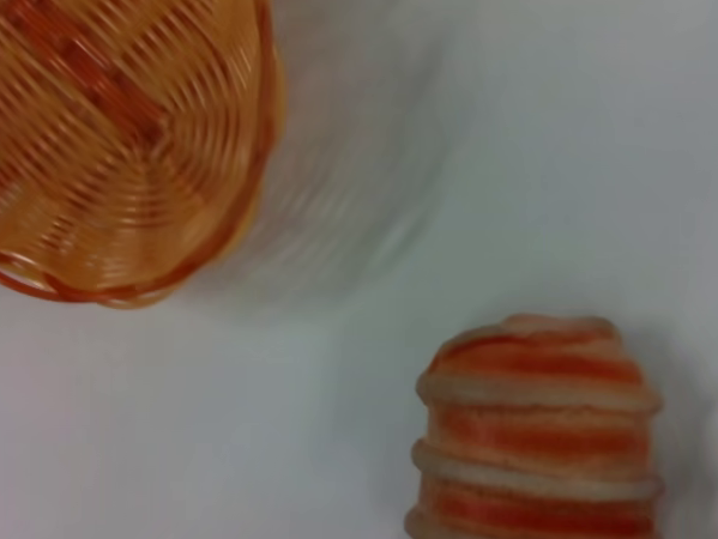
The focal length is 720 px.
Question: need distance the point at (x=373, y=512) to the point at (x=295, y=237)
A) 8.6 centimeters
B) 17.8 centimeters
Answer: A) 8.6 centimeters

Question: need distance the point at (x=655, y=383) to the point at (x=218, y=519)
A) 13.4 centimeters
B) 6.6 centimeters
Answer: A) 13.4 centimeters

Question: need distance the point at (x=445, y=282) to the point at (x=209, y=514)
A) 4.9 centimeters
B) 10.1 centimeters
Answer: B) 10.1 centimeters

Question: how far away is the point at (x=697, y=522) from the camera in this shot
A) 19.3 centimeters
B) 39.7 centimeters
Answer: A) 19.3 centimeters

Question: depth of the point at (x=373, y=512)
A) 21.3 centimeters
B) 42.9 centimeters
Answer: A) 21.3 centimeters

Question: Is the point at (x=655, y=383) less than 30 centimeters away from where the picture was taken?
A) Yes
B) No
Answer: A) Yes

